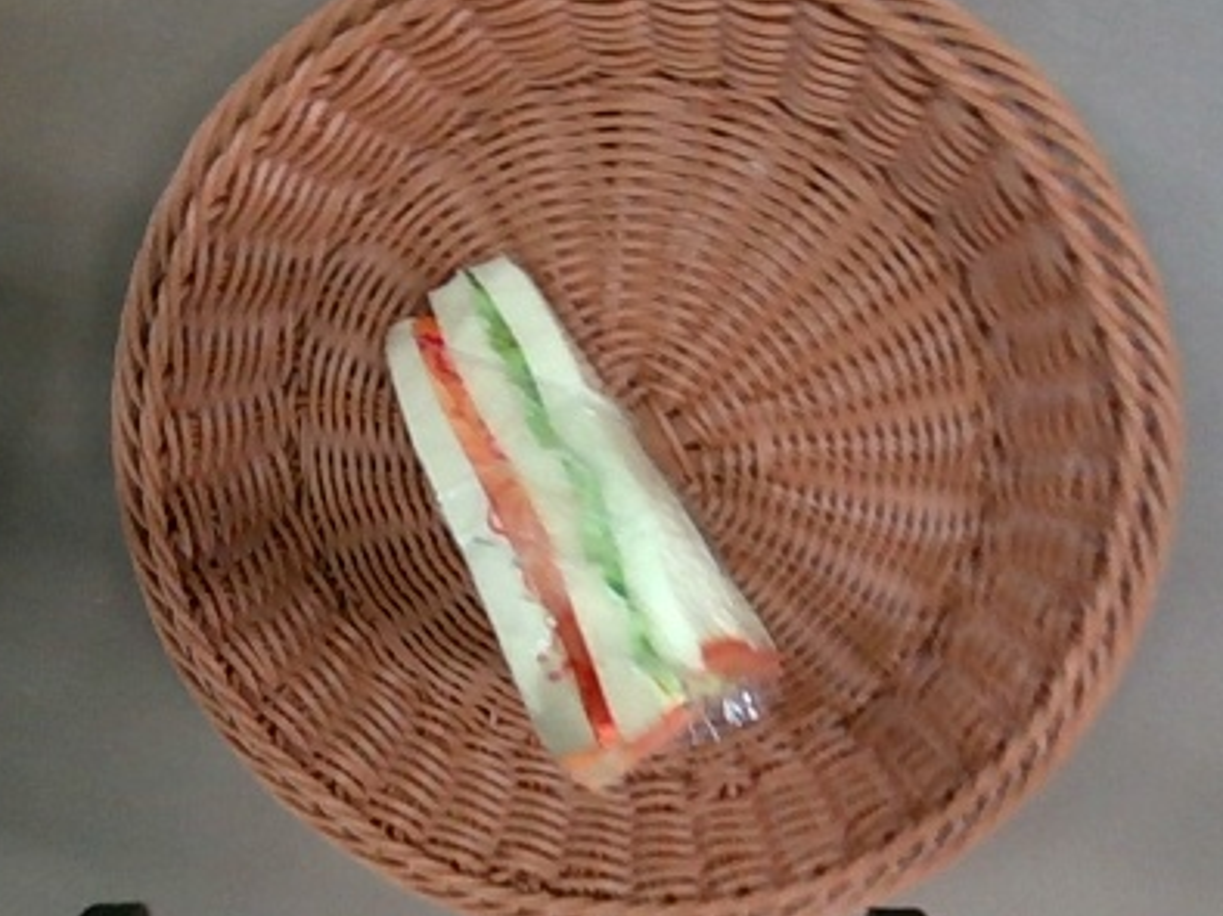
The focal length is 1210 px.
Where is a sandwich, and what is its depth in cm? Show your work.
Position in the image: (578, 526)
Edge pixels: (468, 565), (659, 469)
Apparent size = √((659 − 468)² + (565 − 469)²) = 214 px
Physical size ≈ 5.5 cm
Depth = focal length × physical size ÷ apparent size = 1210 × 5.5 ÷ 214 = 31.1 cm
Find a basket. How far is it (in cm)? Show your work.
Position in the image: (970, 271)
Edge pixels: (113, 425), (1181, 425)
Apparent size = 1181 − 113 = 1068 px
Physical size ≈ 29.1 cm
Depth = focal length × physical size ÷ apparent size = 1210 × 29.1 ÷ 1068 = 33.0 cm
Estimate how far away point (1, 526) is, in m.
0.413
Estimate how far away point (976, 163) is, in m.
0.313
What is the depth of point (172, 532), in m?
0.355
